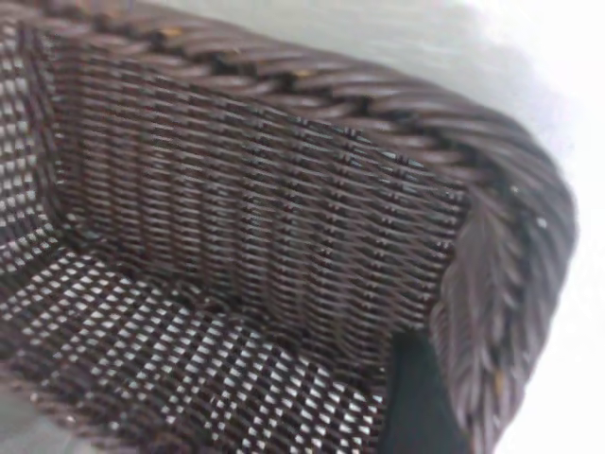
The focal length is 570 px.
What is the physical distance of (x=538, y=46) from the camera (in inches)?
8.12

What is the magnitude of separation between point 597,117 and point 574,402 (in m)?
0.124

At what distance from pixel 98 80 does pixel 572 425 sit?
279 millimetres

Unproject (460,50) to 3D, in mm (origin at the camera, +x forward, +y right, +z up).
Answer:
(220, 62, 69)

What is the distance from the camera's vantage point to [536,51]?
20.7 centimetres

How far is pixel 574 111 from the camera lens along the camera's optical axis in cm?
20.7

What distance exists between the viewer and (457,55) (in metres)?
0.221

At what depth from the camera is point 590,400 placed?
0.247 metres

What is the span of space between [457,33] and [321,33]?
0.056 metres

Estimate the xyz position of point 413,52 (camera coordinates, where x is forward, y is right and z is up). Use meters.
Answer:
(0.228, 0.046, 0.071)

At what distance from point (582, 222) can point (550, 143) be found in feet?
0.109

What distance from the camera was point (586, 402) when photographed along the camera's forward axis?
24.8cm

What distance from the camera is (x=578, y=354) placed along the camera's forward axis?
24.2 cm

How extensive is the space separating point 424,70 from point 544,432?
17.1cm

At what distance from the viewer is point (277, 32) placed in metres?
0.253

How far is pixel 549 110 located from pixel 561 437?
14.7 centimetres

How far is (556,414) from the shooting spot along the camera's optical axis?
0.257m

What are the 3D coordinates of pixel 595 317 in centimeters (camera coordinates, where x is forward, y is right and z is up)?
(23.2, 11.9, -3.4)
